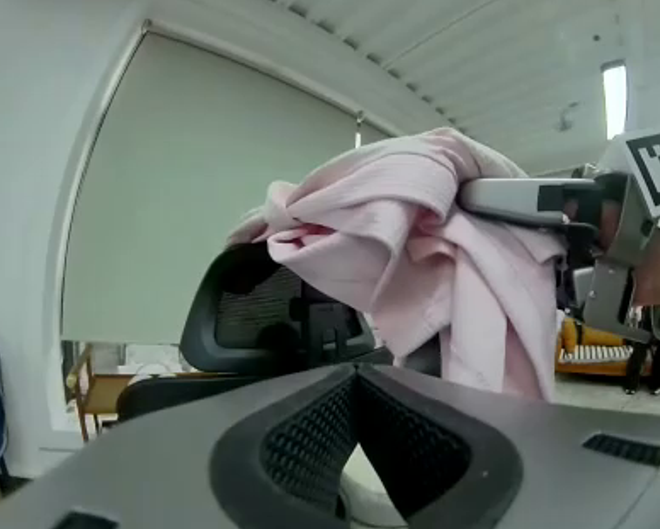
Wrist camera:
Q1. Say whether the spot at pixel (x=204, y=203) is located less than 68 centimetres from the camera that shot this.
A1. No.

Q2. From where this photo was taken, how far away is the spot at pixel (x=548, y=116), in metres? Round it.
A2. 1.99

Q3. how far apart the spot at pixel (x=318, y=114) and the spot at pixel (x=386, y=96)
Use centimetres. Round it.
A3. 67

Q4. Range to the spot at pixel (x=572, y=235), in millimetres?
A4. 144

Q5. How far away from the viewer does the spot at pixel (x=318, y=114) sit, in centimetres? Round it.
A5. 185

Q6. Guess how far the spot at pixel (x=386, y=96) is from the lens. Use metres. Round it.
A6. 1.95

